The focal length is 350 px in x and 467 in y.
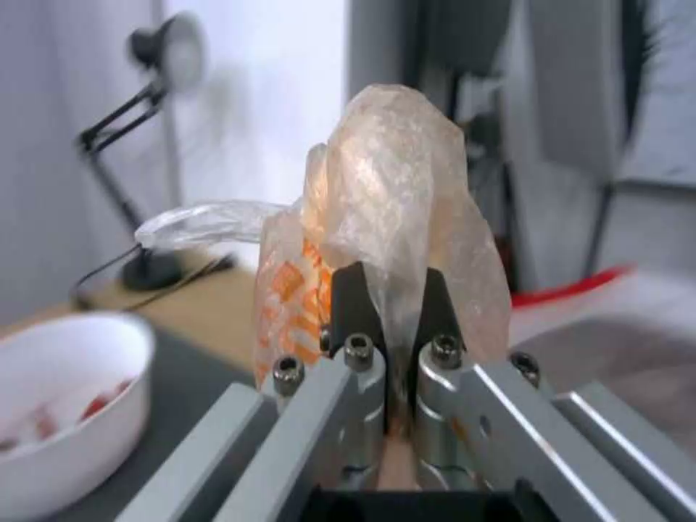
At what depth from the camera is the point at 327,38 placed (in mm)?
711

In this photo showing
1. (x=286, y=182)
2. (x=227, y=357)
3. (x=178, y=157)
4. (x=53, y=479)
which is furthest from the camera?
(x=178, y=157)

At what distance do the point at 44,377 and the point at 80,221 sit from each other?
804mm

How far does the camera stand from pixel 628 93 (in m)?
1.34

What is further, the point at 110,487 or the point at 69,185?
the point at 69,185

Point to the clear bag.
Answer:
(395, 218)

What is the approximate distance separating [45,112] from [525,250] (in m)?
2.86

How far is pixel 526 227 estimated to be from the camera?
8.873 feet

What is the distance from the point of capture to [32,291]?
3.386 feet

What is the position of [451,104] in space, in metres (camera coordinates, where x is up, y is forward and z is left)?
(0.419, 1.253, -0.368)

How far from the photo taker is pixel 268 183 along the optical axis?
870 mm

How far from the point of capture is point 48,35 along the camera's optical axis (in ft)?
3.33

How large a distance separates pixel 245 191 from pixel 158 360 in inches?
15.39

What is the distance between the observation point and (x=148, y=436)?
511 millimetres

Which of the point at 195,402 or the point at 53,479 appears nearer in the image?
the point at 53,479

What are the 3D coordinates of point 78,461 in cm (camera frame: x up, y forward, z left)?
(-17.2, 40.2, 30.8)

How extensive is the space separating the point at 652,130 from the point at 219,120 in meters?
2.53

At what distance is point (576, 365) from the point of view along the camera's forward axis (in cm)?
24.1
